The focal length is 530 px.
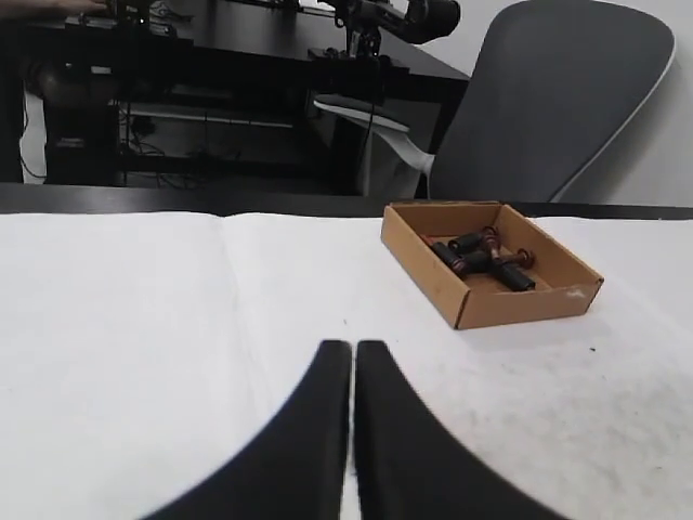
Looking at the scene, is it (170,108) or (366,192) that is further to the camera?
(170,108)

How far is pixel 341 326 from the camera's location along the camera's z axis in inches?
16.05

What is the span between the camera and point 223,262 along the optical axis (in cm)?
45.7

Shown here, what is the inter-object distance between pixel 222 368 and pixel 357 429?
0.844 ft

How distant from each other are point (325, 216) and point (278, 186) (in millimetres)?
1571

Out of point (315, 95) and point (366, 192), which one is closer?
point (315, 95)

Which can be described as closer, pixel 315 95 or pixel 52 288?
pixel 52 288

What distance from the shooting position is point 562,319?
1.572 feet

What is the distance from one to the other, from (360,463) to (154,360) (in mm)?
271

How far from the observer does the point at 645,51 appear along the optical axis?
2.937ft

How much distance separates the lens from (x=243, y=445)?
0.975 feet

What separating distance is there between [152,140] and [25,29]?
4.469 ft

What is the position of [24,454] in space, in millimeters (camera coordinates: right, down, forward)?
(-161, 109, 269)

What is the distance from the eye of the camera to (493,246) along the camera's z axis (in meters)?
0.56

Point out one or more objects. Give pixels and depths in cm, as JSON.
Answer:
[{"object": "dark desk", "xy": [216, 65], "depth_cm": 119.0}]

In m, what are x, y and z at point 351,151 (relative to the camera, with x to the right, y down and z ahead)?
(0.017, -0.364, 2.266)

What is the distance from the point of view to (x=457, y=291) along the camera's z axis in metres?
0.42

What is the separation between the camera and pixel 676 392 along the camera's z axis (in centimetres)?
41.5
